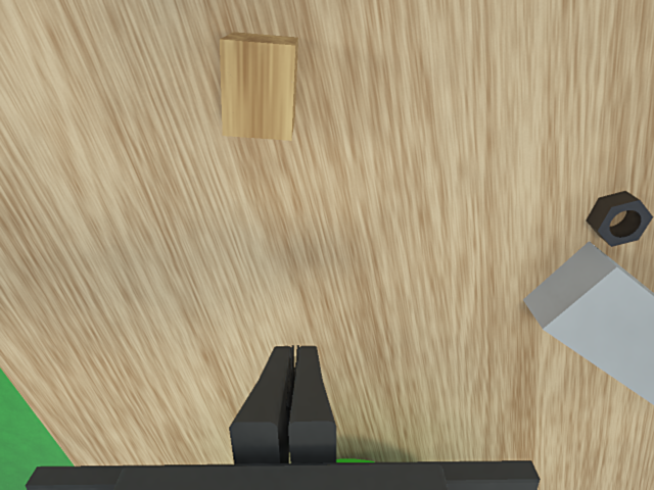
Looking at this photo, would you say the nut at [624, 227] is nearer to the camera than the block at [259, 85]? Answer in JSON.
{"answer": false}
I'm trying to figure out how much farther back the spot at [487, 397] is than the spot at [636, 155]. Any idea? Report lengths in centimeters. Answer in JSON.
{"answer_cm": 8.7}
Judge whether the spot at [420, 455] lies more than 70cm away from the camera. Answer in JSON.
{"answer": false}
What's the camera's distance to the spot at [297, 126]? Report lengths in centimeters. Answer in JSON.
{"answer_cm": 23.9}
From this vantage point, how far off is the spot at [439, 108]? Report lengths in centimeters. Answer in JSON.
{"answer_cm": 23.6}
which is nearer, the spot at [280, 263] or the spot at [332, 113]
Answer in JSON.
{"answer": "spot at [332, 113]"}
